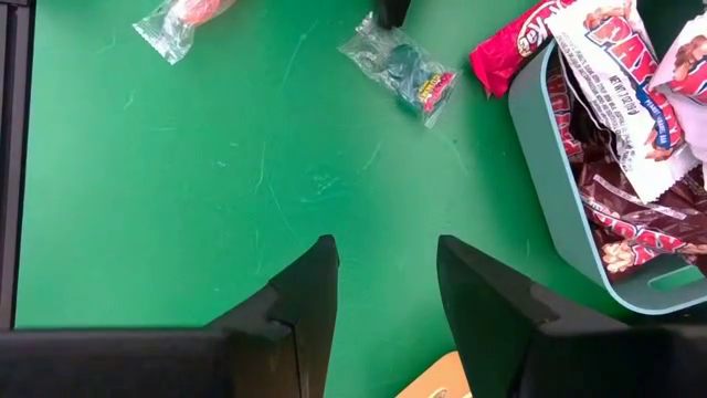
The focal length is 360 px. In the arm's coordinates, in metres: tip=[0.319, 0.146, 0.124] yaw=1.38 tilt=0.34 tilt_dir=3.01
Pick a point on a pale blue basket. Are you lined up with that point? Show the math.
Pale blue basket: pixel (652, 293)
Going straight down, the gripper lands at: (372, 222)
Offset right in the image ≈ 0.150 m
Offset up in the image ≈ -0.034 m
Image right, in the arm's axes = (cos(yaw), sin(yaw)) = (cos(1.38), sin(1.38)) = (0.190, 0.982)
Image up, in the arm's axes = (-sin(yaw), cos(yaw)) = (-0.982, 0.190)
Move = offset right · image right + offset up · image up = 0.150 · (0.190, 0.982) + (-0.034) · (-0.982, 0.190) = (0.062, 0.141) m
Target = tip + move = (0.319, 0.146) + (0.062, 0.141) = (0.381, 0.287) m
Length of the move = √(0.062² + 0.141²) = 0.154 m
Lined up (within 0.02 m)? 0.154 ≥ 0.02, so no
